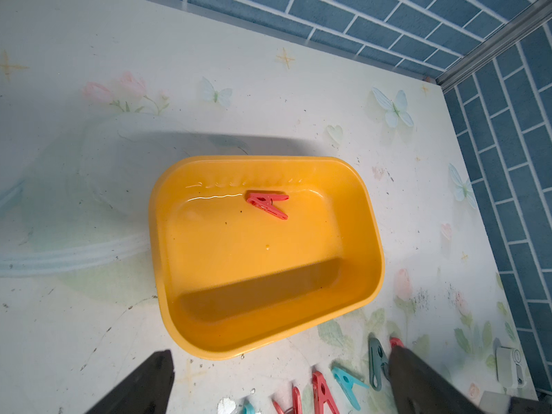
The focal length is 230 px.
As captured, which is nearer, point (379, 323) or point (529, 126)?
point (379, 323)

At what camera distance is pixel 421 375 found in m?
0.07

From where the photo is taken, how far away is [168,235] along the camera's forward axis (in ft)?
0.79

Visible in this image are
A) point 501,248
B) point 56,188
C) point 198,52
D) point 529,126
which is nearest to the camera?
point 56,188

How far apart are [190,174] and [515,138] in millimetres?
696

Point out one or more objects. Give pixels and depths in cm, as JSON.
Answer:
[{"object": "lone clothespin", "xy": [268, 205], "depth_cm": 29.1}]

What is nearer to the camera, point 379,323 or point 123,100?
point 123,100

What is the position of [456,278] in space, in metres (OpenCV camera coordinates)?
(0.351, 0.130, 0.437)

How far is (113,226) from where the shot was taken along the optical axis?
8.95 inches

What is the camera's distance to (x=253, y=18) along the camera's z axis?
38.7 cm

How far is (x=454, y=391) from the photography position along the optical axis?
0.211ft

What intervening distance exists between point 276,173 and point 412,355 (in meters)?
0.22

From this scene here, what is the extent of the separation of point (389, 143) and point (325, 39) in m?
0.22

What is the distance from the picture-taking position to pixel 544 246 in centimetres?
48.2

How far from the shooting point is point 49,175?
21.8cm

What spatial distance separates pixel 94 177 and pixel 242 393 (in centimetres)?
25.3

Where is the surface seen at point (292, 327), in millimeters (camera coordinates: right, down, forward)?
(16, 105, 210)

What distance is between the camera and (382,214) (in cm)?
39.1
